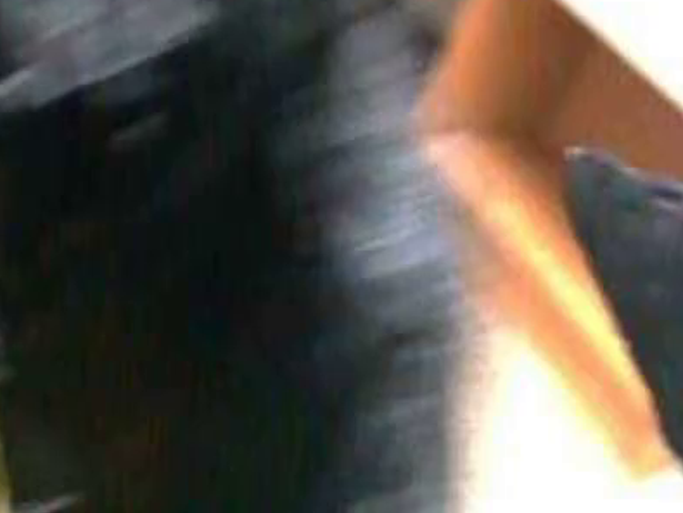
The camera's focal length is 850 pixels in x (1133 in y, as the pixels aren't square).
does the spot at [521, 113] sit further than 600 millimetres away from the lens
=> yes
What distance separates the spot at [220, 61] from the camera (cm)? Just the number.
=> 22.9
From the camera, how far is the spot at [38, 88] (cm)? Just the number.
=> 22.4
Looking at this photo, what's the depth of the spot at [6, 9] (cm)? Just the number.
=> 21.8
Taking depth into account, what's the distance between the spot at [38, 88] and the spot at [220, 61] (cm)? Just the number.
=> 5.1
